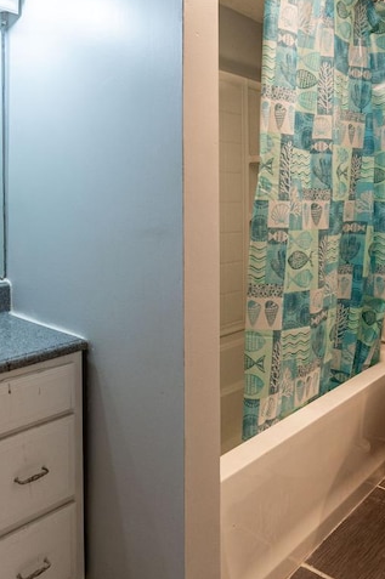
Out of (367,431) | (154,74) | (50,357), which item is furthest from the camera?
(367,431)

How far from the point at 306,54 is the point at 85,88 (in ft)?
2.59

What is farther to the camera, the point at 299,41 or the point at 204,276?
the point at 299,41

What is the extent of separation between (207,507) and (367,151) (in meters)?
1.59

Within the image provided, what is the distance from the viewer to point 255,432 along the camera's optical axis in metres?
1.83

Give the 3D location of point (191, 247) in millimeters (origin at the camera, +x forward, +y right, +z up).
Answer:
(1315, -3, 113)

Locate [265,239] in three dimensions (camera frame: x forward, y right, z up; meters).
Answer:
(1.70, 0.24, 0.17)

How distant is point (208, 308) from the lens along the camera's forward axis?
4.59ft

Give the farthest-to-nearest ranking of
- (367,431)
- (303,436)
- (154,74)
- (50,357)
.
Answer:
1. (367,431)
2. (303,436)
3. (50,357)
4. (154,74)

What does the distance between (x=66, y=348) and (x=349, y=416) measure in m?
1.17

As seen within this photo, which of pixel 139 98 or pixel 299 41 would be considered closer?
pixel 139 98

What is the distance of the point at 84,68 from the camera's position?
4.90 ft

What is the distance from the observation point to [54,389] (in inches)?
61.2

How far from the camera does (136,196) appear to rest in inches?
54.6

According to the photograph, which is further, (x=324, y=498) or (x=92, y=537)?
(x=324, y=498)

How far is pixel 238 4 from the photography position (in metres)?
2.53

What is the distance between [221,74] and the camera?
100 inches

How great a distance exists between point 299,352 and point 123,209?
34.7 inches

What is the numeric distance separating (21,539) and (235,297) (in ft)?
5.27

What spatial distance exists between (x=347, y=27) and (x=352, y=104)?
12.4 inches

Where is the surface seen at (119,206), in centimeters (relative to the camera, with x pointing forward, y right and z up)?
(144, -20, 24)

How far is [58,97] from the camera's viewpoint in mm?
1604

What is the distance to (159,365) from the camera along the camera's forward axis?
4.62ft
